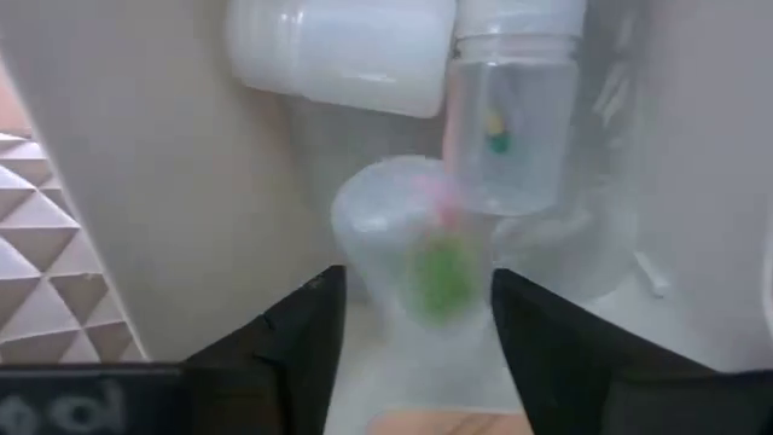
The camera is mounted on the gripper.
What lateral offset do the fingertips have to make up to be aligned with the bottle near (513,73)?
right by 2.0cm
